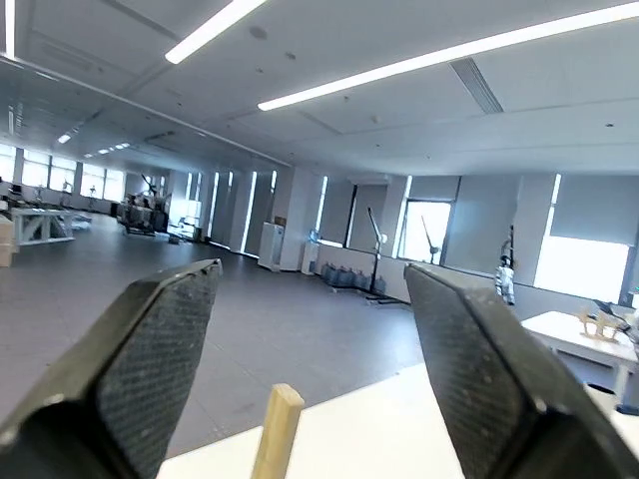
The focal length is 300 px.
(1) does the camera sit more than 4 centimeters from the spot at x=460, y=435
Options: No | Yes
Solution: Yes
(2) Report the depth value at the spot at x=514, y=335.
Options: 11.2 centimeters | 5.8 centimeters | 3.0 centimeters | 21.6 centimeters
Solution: 5.8 centimeters
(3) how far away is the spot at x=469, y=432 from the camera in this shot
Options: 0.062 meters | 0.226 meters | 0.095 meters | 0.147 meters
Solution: 0.062 meters
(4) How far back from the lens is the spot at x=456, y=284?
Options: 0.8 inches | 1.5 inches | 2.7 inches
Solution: 2.7 inches
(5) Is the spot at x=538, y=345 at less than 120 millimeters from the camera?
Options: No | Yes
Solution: Yes
